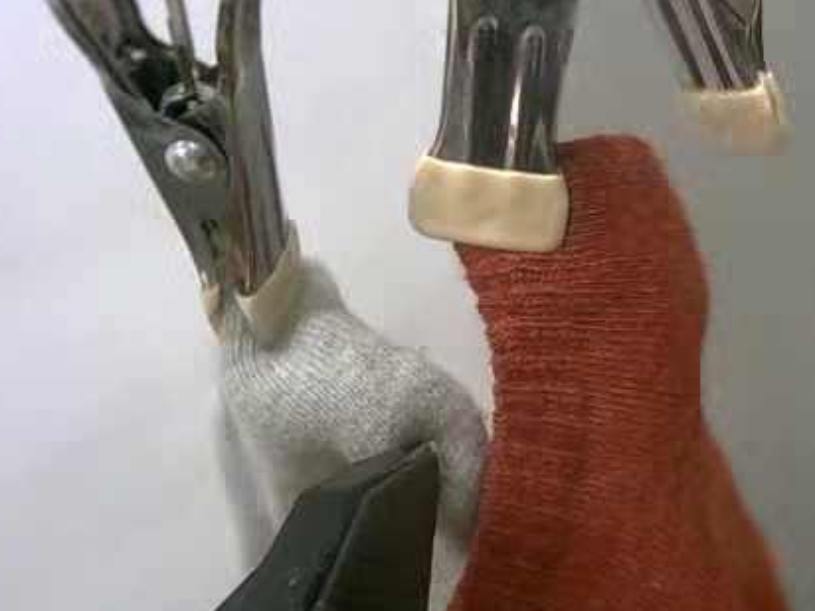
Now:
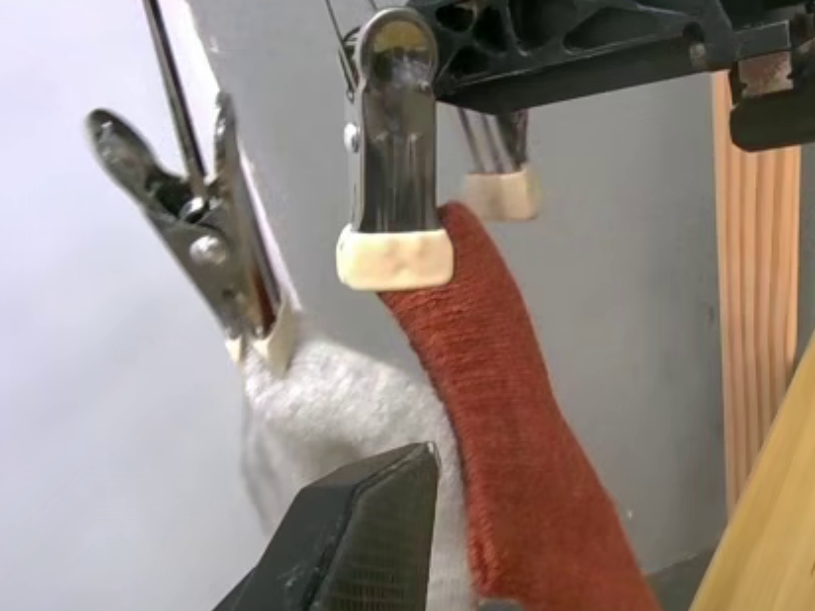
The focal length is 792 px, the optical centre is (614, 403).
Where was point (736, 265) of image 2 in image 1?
out of view
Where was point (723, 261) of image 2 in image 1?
out of view
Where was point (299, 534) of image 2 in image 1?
on the gripper
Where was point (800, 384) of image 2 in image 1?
out of view
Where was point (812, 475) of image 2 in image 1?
out of view
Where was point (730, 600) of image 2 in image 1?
out of view
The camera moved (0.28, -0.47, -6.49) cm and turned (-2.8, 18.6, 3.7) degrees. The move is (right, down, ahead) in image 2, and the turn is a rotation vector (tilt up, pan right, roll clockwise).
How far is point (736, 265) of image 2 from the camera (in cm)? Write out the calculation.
In image 1: out of view, so can't triangulate
Depth by eye: about 54.6 cm
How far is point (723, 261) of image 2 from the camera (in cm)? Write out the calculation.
In image 1: out of view, so can't triangulate
Depth by eye: about 55.4 cm
